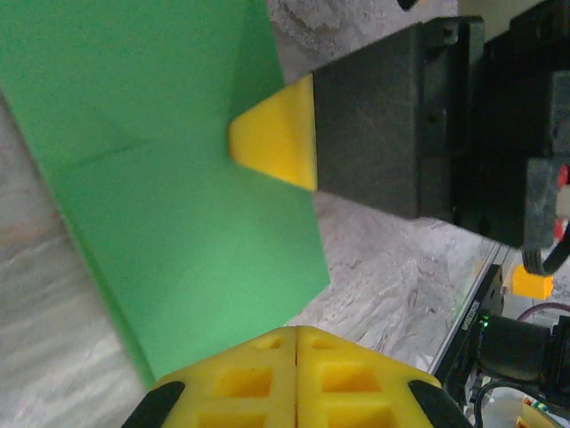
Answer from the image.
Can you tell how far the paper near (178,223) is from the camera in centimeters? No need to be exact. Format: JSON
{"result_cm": 12}
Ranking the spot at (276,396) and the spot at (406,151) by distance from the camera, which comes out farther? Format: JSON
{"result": "spot at (406,151)"}
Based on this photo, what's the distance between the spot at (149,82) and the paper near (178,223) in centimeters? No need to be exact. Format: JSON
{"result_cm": 5}
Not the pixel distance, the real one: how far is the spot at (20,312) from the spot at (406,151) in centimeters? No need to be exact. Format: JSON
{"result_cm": 12}
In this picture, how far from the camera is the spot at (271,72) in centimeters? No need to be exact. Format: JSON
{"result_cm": 14}
